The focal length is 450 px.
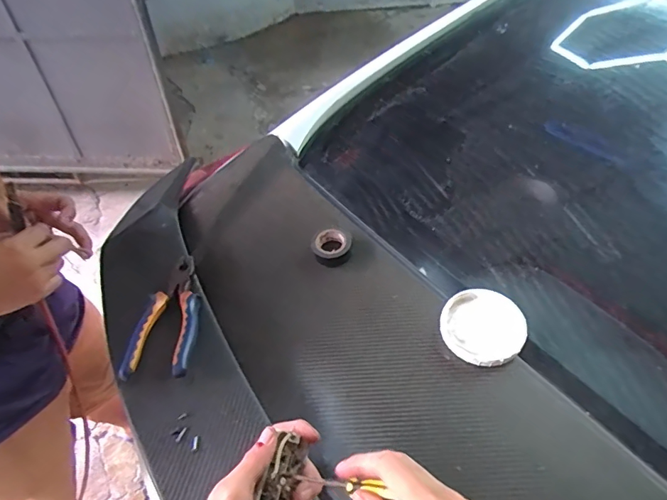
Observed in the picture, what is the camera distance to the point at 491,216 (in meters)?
0.63

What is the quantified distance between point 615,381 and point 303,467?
0.36 meters

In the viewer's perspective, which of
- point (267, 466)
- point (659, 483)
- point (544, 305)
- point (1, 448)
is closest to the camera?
point (267, 466)

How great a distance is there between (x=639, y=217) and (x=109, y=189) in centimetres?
172.3

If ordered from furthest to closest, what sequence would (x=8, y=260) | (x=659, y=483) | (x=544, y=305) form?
1. (x=544, y=305)
2. (x=8, y=260)
3. (x=659, y=483)

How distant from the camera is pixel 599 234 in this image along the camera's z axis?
0.59 meters

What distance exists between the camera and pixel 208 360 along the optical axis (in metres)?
0.50

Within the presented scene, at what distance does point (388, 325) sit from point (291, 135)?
39.7cm

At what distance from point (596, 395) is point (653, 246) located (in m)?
0.21

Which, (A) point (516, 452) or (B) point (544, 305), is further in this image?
(B) point (544, 305)

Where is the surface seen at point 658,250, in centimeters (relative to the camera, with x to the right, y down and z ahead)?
(40.2, 0.0, 56.3)

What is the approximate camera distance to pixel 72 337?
30.69 inches

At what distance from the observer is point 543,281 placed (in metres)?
0.58

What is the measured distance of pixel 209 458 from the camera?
452mm

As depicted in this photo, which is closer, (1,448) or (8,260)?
(8,260)

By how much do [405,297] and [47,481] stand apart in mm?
689

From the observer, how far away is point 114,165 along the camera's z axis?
5.682ft

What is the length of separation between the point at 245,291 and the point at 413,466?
14.26 inches

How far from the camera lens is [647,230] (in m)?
0.58

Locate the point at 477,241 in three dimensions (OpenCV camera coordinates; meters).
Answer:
(0.197, -0.011, 0.620)

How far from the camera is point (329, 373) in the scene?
544 millimetres

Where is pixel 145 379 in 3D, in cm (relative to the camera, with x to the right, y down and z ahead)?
(-20.2, 13.9, 48.6)

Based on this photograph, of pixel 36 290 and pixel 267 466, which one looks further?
pixel 36 290
